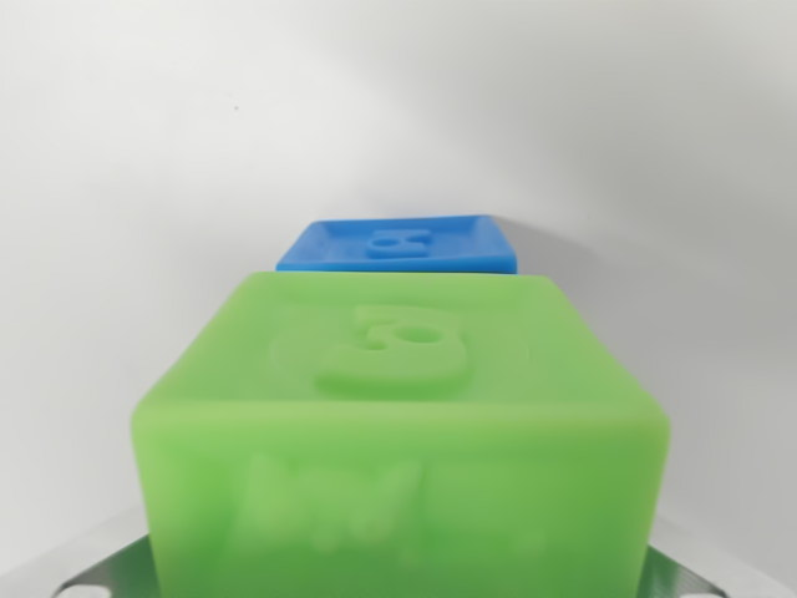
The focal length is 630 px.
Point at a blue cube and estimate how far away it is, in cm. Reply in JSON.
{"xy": [446, 243], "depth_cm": 15.8}
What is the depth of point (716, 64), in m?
0.175
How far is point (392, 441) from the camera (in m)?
0.070
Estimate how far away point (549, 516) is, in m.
0.075
